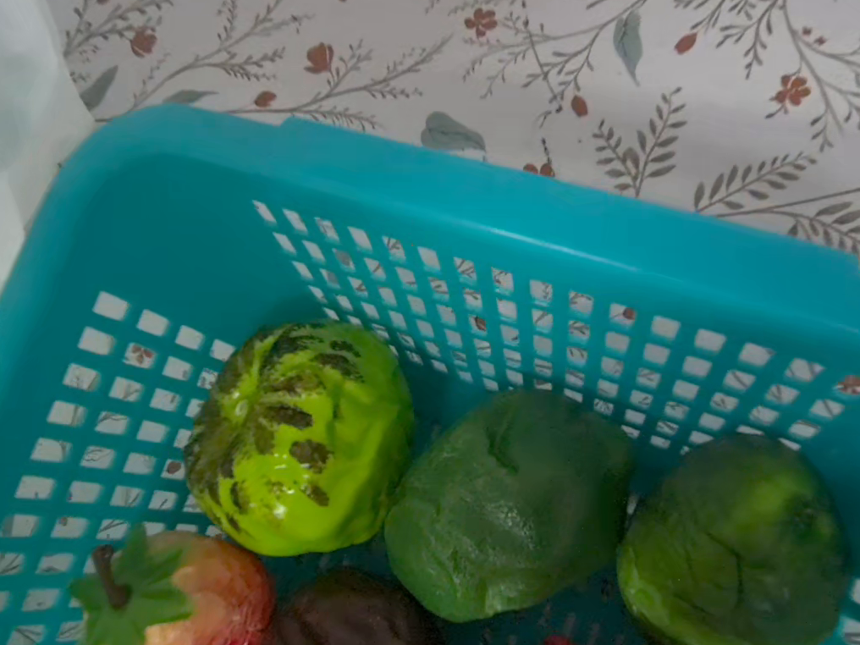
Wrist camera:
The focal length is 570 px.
1. Find the true width of the larger green fruit at pixel (x=298, y=449).
65 mm
2. Camera distance of the larger green fruit at pixel (x=298, y=449)?
165 mm
